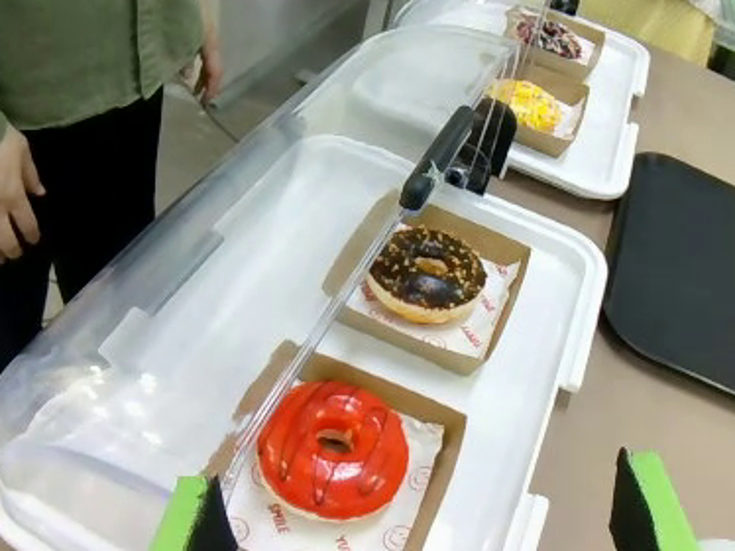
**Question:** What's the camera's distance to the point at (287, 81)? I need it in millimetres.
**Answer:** That's 2405 mm.

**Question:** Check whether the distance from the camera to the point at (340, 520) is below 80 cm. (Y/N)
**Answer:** Y

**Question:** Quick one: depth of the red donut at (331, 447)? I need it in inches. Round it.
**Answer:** Around 17 in.

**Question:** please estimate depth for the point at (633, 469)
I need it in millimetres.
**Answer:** That's 122 mm.

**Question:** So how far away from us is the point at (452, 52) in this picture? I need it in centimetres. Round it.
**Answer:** Somewhere near 54 cm.

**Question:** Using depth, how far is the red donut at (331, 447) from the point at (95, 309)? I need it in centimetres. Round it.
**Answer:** The distance is about 16 cm.

